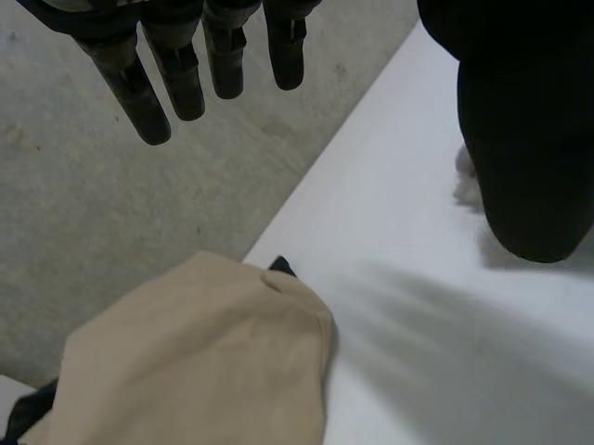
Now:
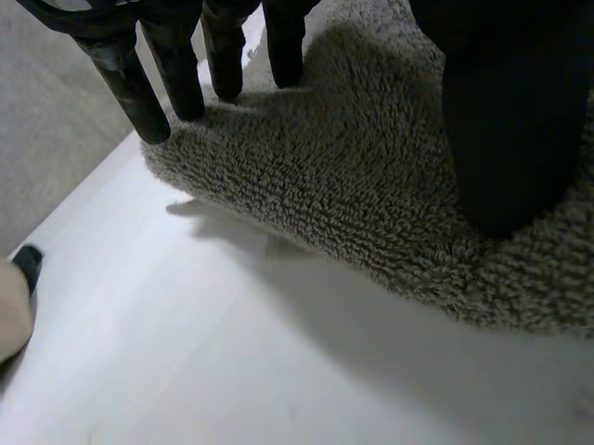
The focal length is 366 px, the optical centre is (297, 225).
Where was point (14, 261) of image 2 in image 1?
[271, 268]
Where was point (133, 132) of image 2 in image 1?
[314, 164]
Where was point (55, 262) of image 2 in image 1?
[309, 266]
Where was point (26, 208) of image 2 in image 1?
[241, 236]
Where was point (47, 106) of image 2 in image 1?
[254, 152]
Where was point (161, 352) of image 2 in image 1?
[521, 288]
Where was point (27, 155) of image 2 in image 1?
[241, 193]
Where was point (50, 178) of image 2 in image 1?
[256, 210]
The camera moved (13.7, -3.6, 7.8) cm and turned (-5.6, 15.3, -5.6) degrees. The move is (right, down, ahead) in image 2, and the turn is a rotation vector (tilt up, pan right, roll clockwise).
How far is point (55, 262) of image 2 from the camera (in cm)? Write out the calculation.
Match in image 1: (309, 266)
Lens distortion: small
Corrected for the turn = (309, 266) rotated by (5.6, -15.3, 5.6) degrees = (208, 227)
Shift in x = 208 - 55 = 153 px
Pixels from centre = 208 - 297 = -89 px
Depth = (focal length * move right - pixels from centre * move ahead) / shift = (366 * 13.7 - (-89) * 7.8) / 153 = (5014.2 - (-694.2)) / 153 = 5708.4 / 153 = 37.3 cm
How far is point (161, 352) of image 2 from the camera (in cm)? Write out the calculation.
Match in image 1: (521, 288)
Lens distortion: small
Corrected for the turn = (521, 288) rotated by (5.6, -15.3, 5.6) degrees = (397, 261)
Shift in x = 397 - 161 = 236 px
Pixels from centre = 397 - 297 = 100 px
Depth = (focal length * move right - pixels from centre * move ahead) / shift = (366 * 13.7 - 100 * 7.8) / 236 = (5014.2 - 780) / 236 = 4234.2 / 236 = 17.9 cm
